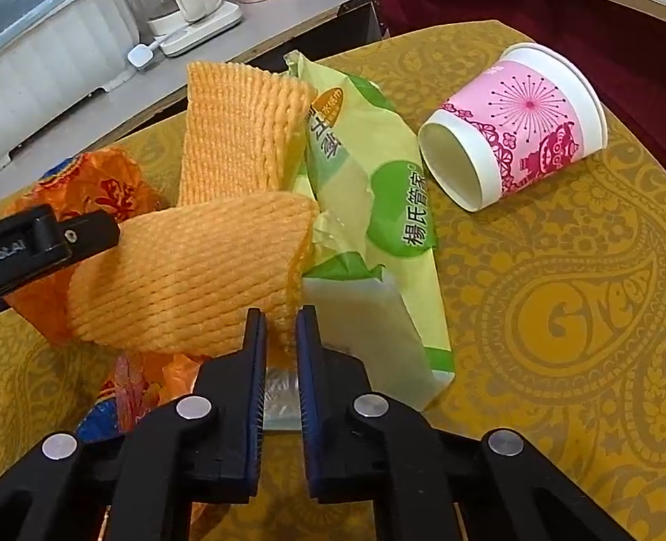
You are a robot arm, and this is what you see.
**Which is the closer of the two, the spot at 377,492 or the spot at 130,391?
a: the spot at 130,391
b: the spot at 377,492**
b: the spot at 377,492

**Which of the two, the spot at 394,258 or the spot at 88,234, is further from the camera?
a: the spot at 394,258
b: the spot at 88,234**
a: the spot at 394,258

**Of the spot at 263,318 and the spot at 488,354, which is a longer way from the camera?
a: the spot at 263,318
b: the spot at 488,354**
b: the spot at 488,354

